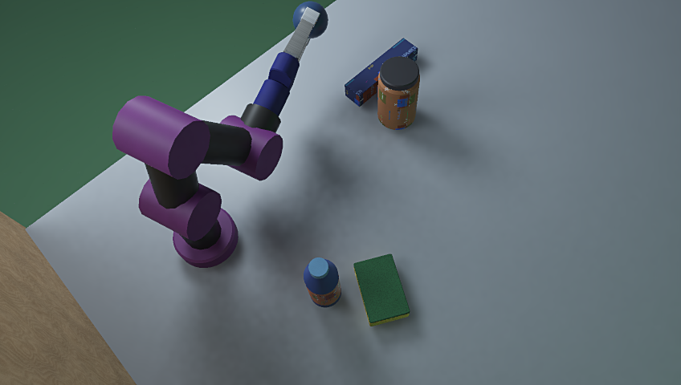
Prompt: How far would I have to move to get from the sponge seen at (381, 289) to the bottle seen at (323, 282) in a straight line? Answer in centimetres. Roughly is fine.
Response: Approx. 12 cm

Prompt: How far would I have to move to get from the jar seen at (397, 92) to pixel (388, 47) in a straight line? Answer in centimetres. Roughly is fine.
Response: Approx. 25 cm

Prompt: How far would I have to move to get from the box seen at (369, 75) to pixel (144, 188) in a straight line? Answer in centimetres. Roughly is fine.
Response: Approx. 51 cm

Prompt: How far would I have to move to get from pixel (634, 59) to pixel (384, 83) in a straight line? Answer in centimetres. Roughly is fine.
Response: Approx. 58 cm

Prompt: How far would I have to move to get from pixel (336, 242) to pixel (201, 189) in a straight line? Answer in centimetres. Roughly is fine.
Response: Approx. 28 cm

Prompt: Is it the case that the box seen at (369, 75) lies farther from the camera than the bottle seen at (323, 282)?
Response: Yep

